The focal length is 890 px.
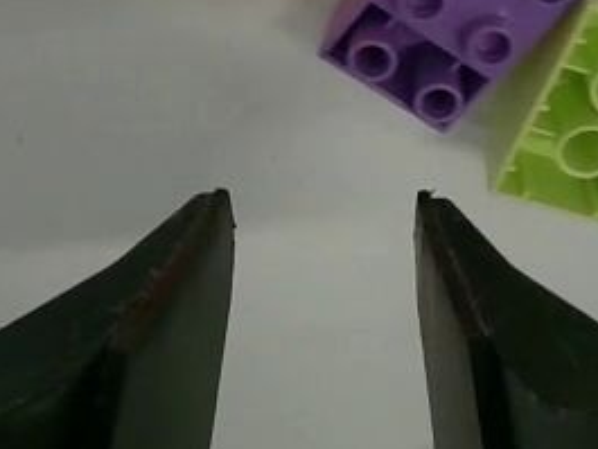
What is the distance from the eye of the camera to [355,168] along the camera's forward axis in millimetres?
210

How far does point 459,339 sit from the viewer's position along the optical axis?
0.285ft

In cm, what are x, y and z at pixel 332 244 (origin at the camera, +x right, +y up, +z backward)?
(0.9, -0.5, -22.8)

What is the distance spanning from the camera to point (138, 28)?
190 mm

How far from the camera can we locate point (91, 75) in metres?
0.200

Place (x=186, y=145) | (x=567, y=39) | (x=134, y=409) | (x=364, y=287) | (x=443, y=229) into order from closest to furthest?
(x=134, y=409)
(x=443, y=229)
(x=567, y=39)
(x=186, y=145)
(x=364, y=287)

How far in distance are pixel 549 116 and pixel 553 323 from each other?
0.308ft

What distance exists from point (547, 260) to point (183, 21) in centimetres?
10.8

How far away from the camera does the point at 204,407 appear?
0.417 feet

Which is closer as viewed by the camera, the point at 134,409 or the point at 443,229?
the point at 134,409

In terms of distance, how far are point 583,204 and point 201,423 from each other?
3.89 inches

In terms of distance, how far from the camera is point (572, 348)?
8.1cm

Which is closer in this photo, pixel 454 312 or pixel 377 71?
pixel 454 312

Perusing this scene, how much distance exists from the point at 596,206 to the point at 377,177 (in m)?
0.052

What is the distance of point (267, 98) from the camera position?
199 millimetres

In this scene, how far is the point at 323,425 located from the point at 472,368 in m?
0.207

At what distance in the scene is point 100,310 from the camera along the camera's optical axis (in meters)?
0.097

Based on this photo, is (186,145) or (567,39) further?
(186,145)

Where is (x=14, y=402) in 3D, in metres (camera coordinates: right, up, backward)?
(-0.020, -0.012, -0.066)

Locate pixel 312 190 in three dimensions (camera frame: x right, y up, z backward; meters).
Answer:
(0.004, 0.009, -0.216)

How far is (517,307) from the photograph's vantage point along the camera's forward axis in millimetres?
93

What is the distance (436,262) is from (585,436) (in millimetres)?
66

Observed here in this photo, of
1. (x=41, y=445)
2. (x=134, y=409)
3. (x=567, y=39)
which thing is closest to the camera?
(x=41, y=445)
